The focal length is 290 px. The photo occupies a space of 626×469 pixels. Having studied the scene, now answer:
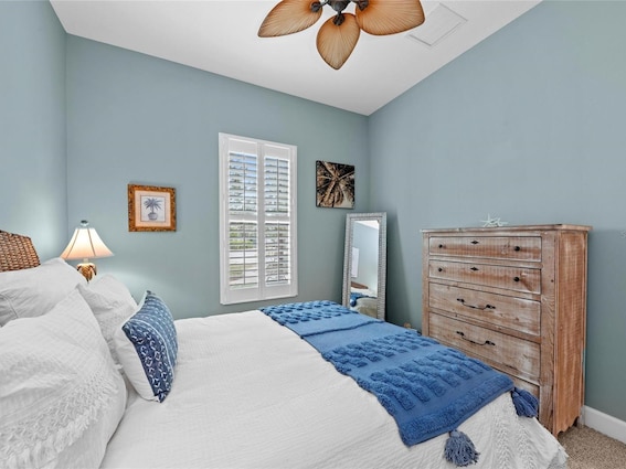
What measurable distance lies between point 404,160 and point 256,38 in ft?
6.38

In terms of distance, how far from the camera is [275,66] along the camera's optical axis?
9.00 ft

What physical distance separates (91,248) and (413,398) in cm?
226

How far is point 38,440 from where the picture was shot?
572 mm

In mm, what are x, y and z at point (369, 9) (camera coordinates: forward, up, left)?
(1495, 1174, -291)

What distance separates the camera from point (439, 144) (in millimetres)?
2875

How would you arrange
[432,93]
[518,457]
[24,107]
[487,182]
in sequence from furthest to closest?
1. [432,93]
2. [487,182]
3. [24,107]
4. [518,457]

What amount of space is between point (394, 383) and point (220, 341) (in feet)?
3.02

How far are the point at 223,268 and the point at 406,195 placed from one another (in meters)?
2.16

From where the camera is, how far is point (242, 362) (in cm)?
128

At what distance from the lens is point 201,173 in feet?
9.11

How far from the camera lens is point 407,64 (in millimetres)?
2749

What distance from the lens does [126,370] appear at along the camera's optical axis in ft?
3.19

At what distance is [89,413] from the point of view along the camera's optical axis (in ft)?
2.27

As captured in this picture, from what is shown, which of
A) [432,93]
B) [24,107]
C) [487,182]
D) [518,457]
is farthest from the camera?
[432,93]

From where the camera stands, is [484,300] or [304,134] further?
[304,134]

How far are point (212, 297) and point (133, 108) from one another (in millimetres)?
1872

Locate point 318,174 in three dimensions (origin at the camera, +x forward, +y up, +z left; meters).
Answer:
(3.43, 0.72, -0.06)

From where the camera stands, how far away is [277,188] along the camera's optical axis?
3.19 m

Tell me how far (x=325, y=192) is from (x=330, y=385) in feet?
8.61

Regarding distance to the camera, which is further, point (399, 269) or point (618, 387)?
point (399, 269)

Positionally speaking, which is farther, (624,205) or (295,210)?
(295,210)

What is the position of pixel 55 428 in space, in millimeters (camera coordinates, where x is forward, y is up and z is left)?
(604, -419, 556)
